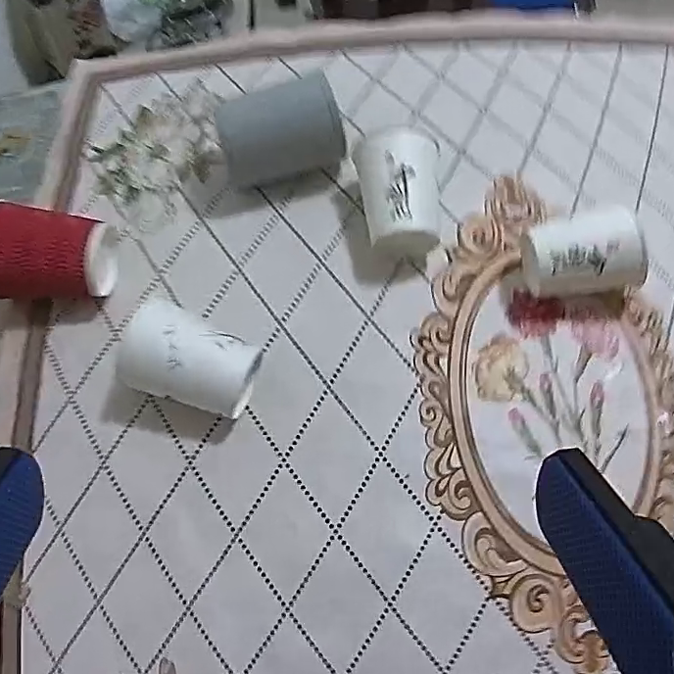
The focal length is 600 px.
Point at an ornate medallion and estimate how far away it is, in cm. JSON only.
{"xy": [517, 374], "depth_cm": 42.4}
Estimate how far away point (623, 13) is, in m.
1.707
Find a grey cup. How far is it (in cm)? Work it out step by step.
Position in the image: (278, 131)
Endpoints: (220, 144), (340, 115)
Size in the image = sqrt((340 - 220)^2 + (144 - 115)^2) = 123 px
Physical size: about 10.1 cm
Depth = focal length * physical size / size in the image = 600 * 10.1 / 123 = 49.3 cm
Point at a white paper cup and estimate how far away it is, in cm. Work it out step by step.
Position in the image: (169, 353)
Endpoints: (124, 335), (253, 382)
Size in the image = sqrt((253 - 124)^2 + (382 - 335)^2) = 137 px
Physical size: about 9.5 cm
Depth = focal length * physical size / size in the image = 600 * 9.5 / 137 = 41.6 cm
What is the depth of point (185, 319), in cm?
41.5
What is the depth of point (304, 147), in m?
0.494
